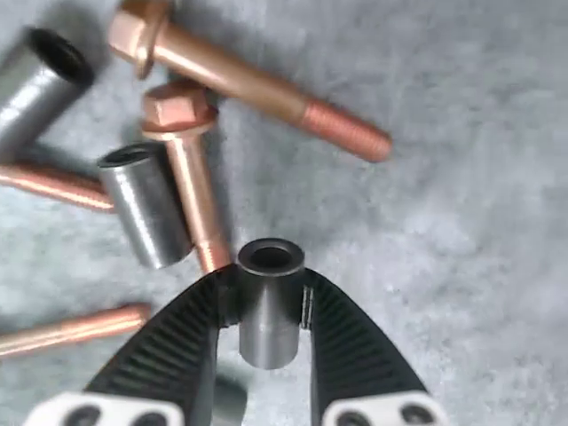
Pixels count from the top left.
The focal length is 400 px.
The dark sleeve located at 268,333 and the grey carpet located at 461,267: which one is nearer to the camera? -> The dark sleeve
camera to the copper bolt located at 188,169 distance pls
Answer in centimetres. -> 10.9 cm
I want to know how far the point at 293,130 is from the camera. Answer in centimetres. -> 11.6 cm
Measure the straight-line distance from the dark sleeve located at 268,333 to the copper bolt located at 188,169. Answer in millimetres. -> 52 mm
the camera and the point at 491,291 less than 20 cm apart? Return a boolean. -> True
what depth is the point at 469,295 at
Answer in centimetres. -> 14.9 cm
